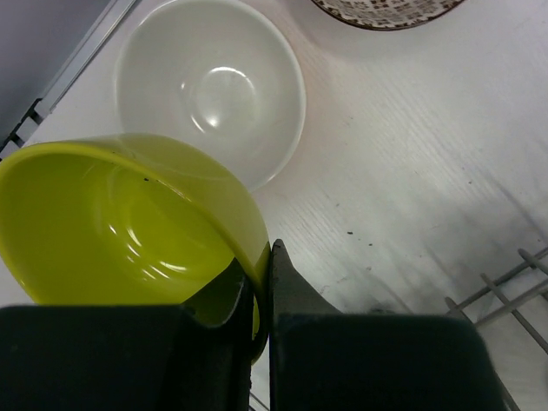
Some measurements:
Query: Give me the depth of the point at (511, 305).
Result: 0.270 metres
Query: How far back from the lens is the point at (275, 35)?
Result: 0.220 metres
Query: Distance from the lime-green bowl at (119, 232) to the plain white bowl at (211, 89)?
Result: 0.130 metres
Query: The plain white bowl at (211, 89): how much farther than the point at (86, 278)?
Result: 0.089 metres
